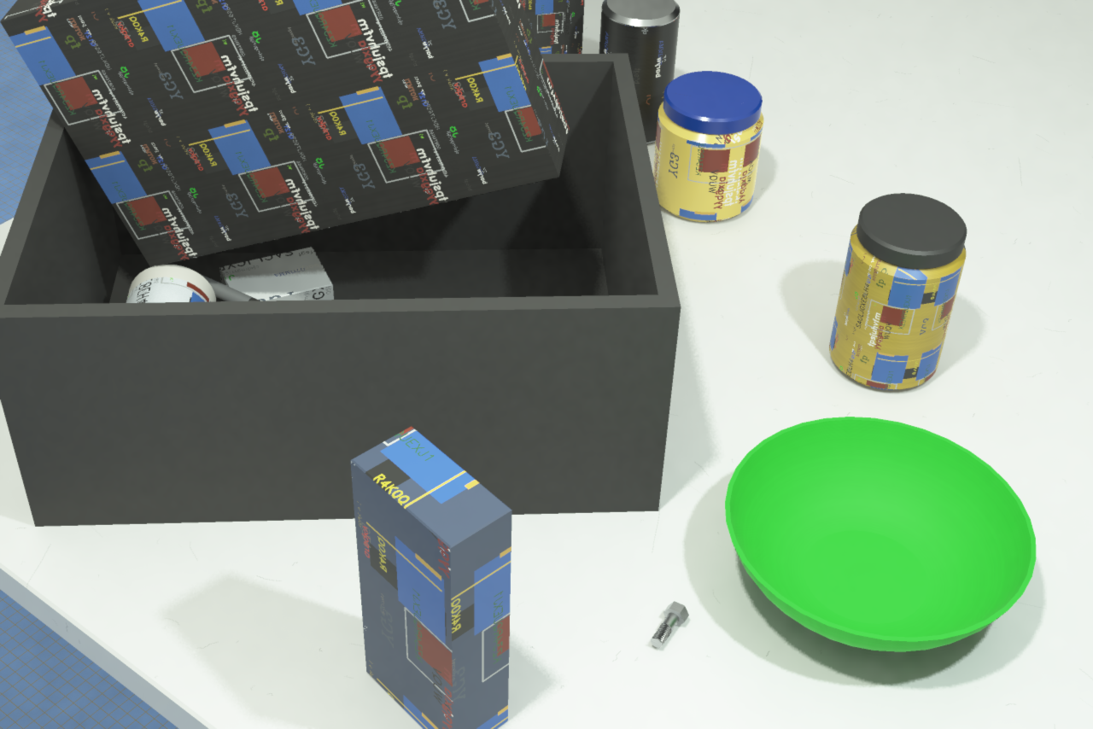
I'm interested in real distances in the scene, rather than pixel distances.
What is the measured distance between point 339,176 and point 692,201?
34.1cm

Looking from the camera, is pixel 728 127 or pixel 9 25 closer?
pixel 9 25

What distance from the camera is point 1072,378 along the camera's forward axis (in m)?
1.106

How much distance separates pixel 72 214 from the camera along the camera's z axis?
3.371 ft

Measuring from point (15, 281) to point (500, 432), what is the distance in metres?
0.301

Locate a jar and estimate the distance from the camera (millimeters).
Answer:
(897, 290), 1027 millimeters

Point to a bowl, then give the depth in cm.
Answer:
(879,533), 97.6 cm

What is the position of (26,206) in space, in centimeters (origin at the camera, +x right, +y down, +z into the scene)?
(-32.2, -9.8, 94.0)

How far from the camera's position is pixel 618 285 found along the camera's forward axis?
1092mm

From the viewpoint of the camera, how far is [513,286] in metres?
1.166

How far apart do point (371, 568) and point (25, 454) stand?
0.256 metres

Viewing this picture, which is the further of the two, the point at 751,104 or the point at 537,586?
the point at 751,104

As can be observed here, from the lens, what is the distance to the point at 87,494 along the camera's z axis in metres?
0.950

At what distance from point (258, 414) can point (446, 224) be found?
12.49 inches

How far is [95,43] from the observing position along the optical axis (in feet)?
3.141

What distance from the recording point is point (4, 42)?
106.49 inches

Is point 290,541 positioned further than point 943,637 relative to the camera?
Yes

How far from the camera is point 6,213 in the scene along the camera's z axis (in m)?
2.304

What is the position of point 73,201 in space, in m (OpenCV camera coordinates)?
(-0.322, -0.111, 1.031)
